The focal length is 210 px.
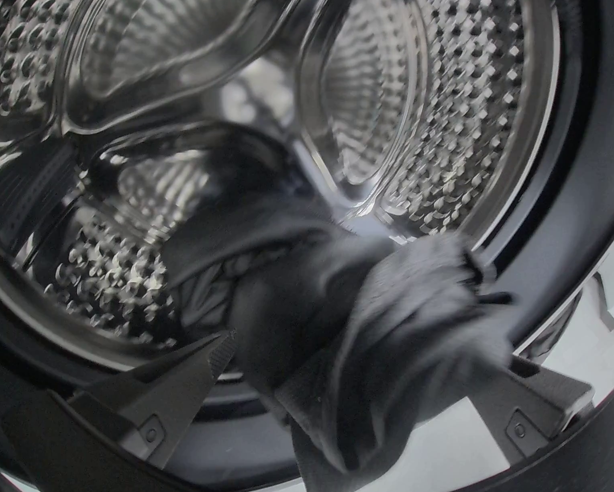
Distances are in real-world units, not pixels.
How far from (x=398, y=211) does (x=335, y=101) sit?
206 millimetres

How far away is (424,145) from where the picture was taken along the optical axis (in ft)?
0.888

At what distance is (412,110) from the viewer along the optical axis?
26.1cm

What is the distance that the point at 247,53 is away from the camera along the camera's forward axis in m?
0.154

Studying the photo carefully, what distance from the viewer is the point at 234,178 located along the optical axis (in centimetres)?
27.9

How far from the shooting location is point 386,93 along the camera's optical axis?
246 millimetres

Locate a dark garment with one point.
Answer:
(396,337)

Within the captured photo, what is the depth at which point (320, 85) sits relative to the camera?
20.3cm

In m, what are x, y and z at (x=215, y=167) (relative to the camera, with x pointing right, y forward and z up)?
(-0.125, 0.259, 0.103)

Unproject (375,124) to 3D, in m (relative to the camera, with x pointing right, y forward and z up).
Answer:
(0.103, 0.276, 0.187)

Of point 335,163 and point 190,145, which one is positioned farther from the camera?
point 335,163

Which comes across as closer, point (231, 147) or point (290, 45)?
point (290, 45)

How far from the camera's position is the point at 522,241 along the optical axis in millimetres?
94

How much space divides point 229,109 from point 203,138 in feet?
0.152

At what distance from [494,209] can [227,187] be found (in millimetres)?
312

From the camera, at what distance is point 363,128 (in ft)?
0.905

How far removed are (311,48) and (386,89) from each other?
0.449 ft

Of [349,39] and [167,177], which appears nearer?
[349,39]

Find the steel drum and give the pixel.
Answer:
(187, 38)
